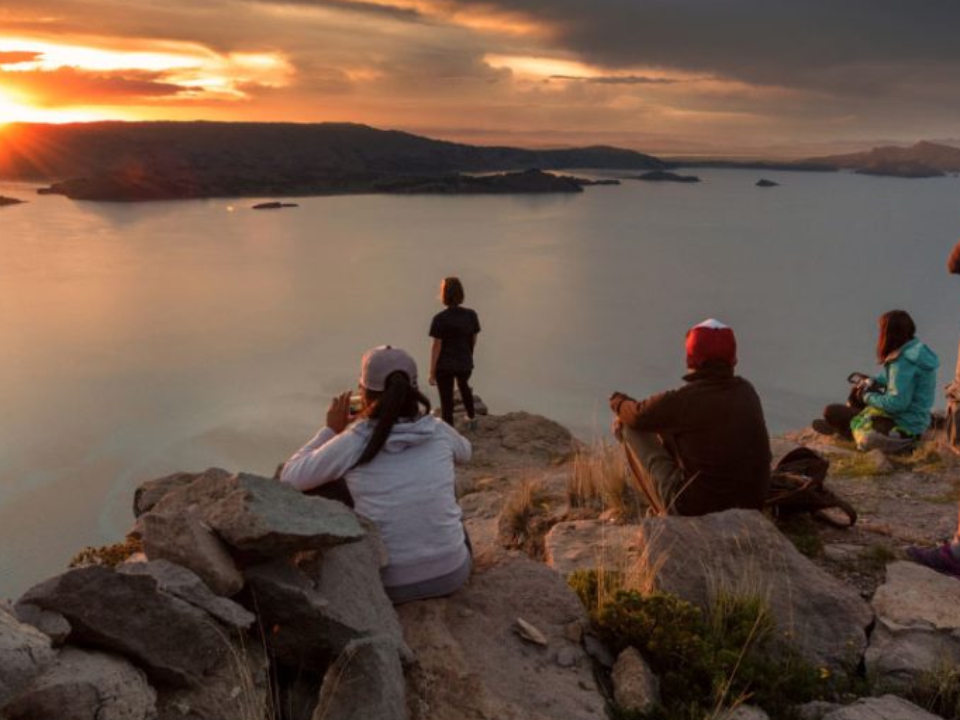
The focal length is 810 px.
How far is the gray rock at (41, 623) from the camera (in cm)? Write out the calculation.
Endpoints: (15, 605), (67, 640)
Physical size ≈ 26.7 cm
Size in pixels = √((67 − 15)² + (640 − 605)²) = 63 px
Distance = focal length × physical size / size in pixels = 810 × 26.7 / 63 = 343.3 cm
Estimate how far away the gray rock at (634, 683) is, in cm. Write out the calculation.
Endpoints: (634, 647), (634, 711)
Physical size ≈ 34.3 cm
Size in pixels = 711 − 647 = 64 px
Distance = focal length × physical size / size in pixels = 810 × 34.3 / 64 = 434.1 cm
